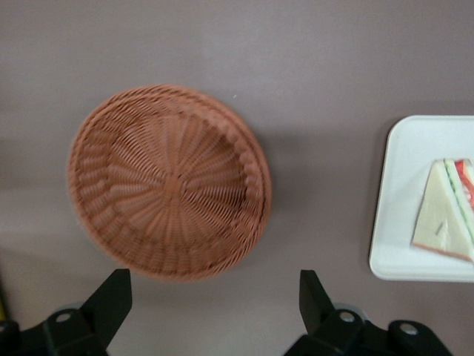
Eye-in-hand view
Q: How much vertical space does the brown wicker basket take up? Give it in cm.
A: 5.7 centimeters.
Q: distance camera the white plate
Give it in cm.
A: 41.5 centimeters.
